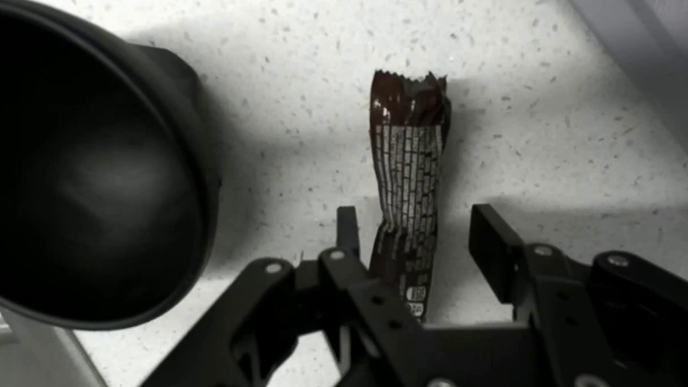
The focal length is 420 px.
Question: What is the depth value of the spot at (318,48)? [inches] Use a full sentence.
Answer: The spot at (318,48) sits 6.5 in from the camera.

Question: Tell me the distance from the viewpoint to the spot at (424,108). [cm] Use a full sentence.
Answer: The spot at (424,108) appears at a camera distance of 14.5 cm.

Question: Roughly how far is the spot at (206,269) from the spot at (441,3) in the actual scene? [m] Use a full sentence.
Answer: From the spot at (206,269) to the spot at (441,3) it is 0.172 m.

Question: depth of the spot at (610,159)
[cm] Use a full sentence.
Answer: The distance between the lens and the spot at (610,159) is 17.1 cm.

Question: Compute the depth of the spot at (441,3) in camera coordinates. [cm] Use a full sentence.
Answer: The distance between the lens and the spot at (441,3) is 15.3 cm.

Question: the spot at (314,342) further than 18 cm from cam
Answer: Yes.

